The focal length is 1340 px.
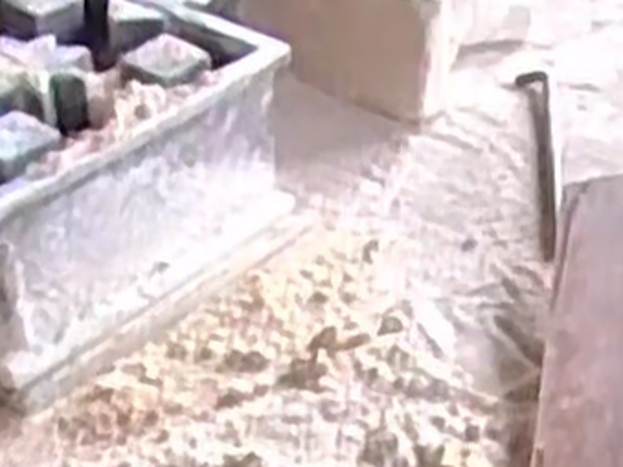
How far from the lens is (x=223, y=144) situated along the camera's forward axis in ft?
2.55

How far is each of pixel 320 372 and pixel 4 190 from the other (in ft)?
0.66

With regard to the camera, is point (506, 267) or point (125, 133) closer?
point (125, 133)

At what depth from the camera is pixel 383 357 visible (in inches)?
29.61

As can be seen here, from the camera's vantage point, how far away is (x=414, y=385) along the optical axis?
0.74m

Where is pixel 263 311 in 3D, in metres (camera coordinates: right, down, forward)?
(-0.028, 0.046, 0.787)

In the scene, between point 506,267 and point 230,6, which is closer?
point 506,267

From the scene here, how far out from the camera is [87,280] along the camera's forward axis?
0.73 meters

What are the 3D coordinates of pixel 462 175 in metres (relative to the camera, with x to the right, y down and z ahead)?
(0.102, -0.039, 0.912)

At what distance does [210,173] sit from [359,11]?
0.21m

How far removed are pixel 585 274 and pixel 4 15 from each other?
38.1 centimetres

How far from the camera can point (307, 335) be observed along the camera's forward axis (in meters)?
0.77

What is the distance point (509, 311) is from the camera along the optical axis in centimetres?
79.3

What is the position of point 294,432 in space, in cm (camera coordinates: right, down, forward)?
(-0.9, 10.5, 70.7)

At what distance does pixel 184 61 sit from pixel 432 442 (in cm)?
25.7

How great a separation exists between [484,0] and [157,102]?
0.40 meters

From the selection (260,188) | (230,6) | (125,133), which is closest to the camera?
(125,133)

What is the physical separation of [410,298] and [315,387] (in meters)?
0.10

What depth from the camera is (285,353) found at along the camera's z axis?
0.76 m

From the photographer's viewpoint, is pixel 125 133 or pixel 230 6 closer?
pixel 125 133

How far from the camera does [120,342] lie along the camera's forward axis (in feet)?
2.46

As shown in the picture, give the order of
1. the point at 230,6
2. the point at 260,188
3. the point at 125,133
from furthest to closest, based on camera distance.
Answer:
the point at 230,6 → the point at 260,188 → the point at 125,133

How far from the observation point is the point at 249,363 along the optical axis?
0.75 m
